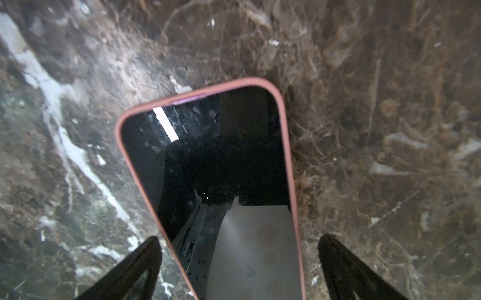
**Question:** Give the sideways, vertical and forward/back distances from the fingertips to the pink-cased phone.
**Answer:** right 6mm / up 79mm / forward 14mm

